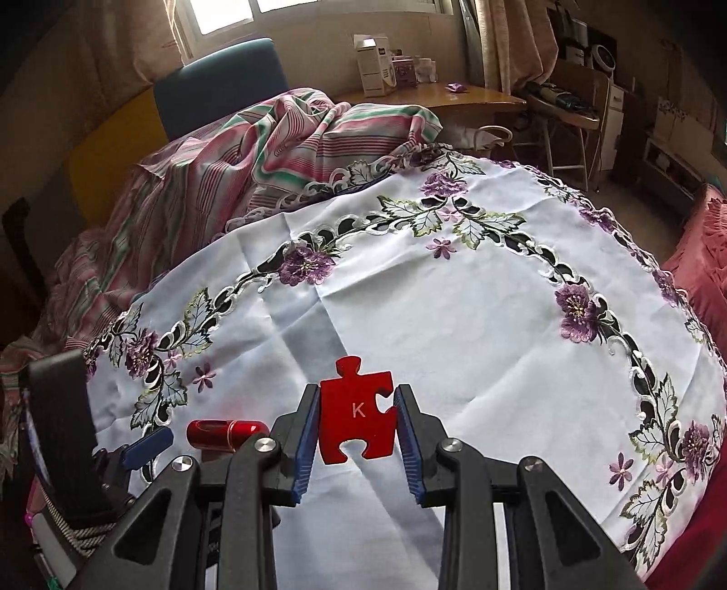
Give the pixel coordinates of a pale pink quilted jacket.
Not in the image
Locate a wooden desk and estimate the distance from the camera (cm).
436,97, 61.5 cm
Can you tell how far the point at 232,383 is from the camera?
22.3 cm
The point at 421,436 or the red tube, which one's closer?
The point at 421,436
Q: distance between the point at 591,285 and the point at 394,130?
34.1 cm
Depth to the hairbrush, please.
Not in view
